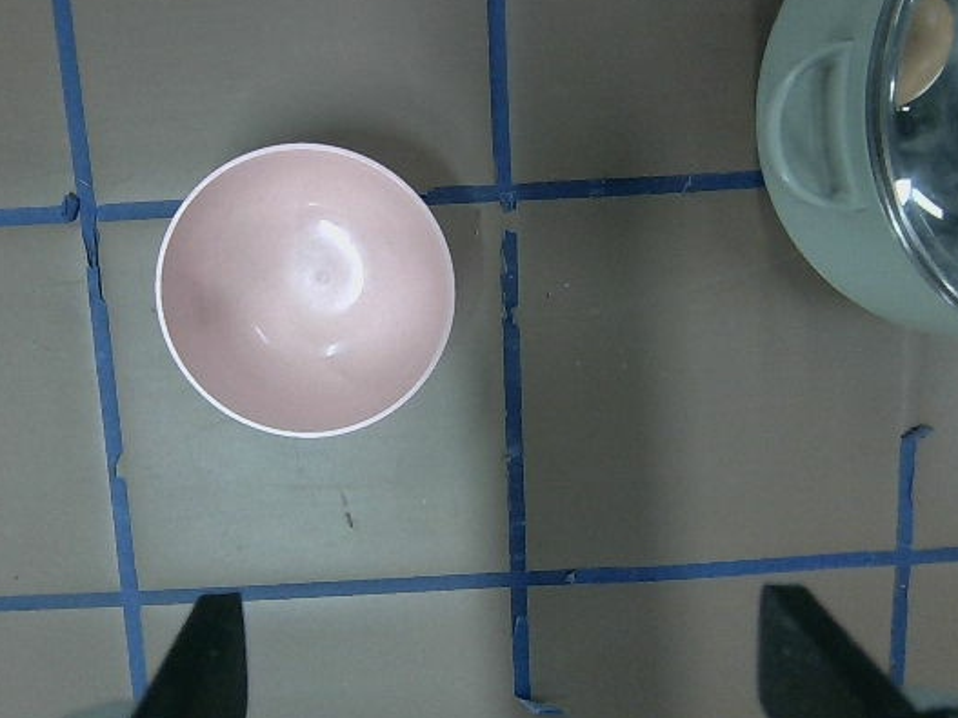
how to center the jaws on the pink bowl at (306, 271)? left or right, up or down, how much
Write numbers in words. eight centimetres to the left; five centimetres up
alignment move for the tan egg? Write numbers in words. twenty-two centimetres to the right; seventeen centimetres up
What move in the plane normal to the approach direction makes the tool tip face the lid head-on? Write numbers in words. twenty-five centimetres to the right; thirteen centimetres up
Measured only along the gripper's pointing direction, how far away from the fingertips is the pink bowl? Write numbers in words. thirty-three centimetres
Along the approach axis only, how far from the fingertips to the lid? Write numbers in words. twenty-nine centimetres
